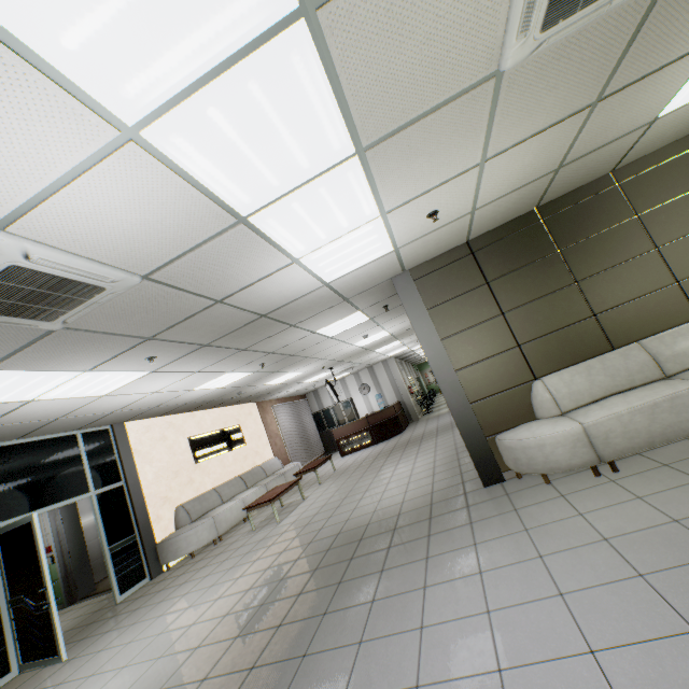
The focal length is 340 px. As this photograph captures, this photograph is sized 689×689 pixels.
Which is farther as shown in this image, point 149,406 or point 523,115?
point 149,406

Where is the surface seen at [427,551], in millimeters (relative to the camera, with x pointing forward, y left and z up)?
(3615, -876, -2175)

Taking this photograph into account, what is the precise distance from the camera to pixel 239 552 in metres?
6.38

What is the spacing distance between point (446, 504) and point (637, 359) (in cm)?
303

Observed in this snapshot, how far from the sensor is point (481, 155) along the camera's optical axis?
10.1ft

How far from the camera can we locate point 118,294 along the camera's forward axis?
2.88 metres

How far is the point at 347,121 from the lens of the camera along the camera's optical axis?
214cm

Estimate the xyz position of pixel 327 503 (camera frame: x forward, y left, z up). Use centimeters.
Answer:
(743, 36, -342)

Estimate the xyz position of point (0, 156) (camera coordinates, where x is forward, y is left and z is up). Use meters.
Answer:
(1.56, 1.56, 0.85)

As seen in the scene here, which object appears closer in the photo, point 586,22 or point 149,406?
point 586,22

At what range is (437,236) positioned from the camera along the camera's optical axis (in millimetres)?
4457

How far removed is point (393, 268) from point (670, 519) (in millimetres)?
3818

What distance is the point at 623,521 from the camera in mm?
2818

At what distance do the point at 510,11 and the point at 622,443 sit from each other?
3.93m

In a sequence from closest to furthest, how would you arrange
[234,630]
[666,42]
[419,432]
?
1. [666,42]
2. [234,630]
3. [419,432]

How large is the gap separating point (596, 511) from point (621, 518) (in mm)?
246

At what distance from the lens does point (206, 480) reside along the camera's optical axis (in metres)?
9.40

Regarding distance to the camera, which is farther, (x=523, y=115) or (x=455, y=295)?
(x=455, y=295)

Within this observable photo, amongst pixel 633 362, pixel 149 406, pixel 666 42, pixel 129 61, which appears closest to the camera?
pixel 129 61

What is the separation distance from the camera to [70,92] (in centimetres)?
144

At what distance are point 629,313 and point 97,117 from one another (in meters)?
5.66

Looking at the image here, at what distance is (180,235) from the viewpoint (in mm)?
2535

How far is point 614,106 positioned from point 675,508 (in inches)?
137
